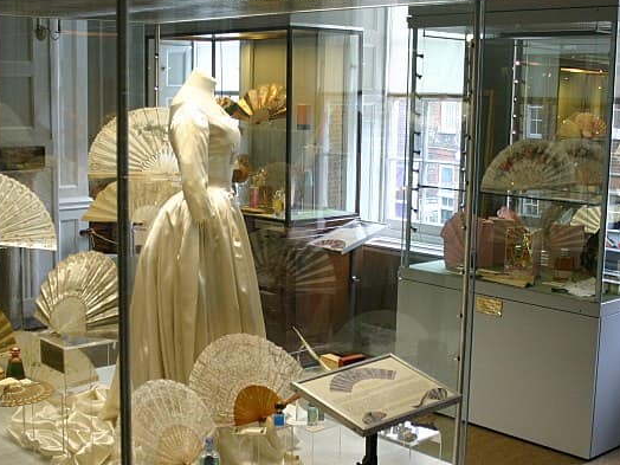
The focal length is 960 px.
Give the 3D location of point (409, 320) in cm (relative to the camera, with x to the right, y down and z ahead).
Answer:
(42, 37, 412)

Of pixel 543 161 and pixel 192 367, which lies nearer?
pixel 192 367

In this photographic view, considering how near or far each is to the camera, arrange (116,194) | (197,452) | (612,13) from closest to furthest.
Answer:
1. (116,194)
2. (197,452)
3. (612,13)

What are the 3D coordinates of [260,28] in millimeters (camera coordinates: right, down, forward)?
(-199, -820, 3835)

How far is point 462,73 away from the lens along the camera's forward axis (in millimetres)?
3972

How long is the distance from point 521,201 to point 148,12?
2854 millimetres

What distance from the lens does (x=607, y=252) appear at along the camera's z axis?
5.00 metres

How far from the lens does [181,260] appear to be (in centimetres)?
344

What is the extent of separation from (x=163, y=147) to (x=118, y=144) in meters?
0.69

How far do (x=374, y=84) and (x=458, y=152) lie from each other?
490 millimetres

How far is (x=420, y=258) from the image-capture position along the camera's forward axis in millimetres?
4410

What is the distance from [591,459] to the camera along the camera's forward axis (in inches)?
196

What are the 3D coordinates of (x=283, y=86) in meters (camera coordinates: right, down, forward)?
(-0.11, -0.61, 3.97)

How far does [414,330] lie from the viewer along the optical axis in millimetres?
4096

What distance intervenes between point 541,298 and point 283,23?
217 cm

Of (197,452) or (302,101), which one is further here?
(302,101)

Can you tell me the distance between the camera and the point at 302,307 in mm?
4135

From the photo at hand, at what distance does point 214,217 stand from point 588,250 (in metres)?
2.37

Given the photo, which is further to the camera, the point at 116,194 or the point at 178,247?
the point at 178,247

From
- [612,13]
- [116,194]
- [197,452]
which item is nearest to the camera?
[116,194]

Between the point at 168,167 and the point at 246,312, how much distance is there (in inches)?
25.4

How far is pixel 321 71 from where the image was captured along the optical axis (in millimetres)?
4134

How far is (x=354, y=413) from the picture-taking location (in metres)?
2.78
